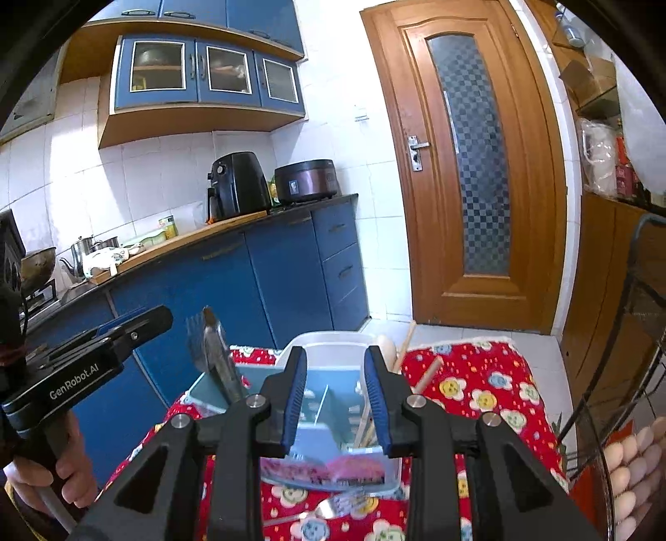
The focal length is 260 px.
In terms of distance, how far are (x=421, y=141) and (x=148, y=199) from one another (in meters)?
1.287

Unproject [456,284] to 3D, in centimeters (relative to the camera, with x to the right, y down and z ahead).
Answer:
(64.8, -2.2, 124.4)

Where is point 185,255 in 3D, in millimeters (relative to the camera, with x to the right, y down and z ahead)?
(-399, -89, 598)

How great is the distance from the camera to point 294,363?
101mm

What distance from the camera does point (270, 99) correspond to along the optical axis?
1.003 meters

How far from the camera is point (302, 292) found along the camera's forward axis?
1046 millimetres

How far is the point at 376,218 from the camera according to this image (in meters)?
1.351

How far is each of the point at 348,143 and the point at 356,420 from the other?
1.364m

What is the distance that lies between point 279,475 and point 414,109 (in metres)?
1.375

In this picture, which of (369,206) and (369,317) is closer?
(369,206)

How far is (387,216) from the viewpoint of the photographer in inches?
51.71

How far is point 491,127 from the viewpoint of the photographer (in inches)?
32.70

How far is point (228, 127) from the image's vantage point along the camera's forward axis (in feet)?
3.598

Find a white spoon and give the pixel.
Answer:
(385, 346)

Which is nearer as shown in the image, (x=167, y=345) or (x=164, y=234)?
(x=167, y=345)

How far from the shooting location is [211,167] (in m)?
1.112

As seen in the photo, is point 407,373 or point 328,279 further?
point 328,279

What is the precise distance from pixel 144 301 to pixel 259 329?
0.423 meters
